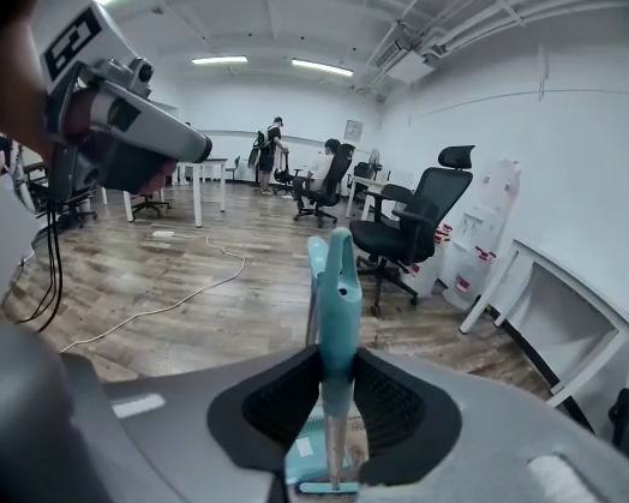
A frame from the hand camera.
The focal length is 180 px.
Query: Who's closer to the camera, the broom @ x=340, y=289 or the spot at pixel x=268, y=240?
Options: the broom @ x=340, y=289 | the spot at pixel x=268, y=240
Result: the broom @ x=340, y=289
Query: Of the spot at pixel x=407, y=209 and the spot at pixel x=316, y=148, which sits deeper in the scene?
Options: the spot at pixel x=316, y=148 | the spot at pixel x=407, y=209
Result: the spot at pixel x=316, y=148
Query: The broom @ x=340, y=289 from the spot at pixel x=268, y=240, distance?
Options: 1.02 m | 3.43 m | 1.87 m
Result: 1.87 m
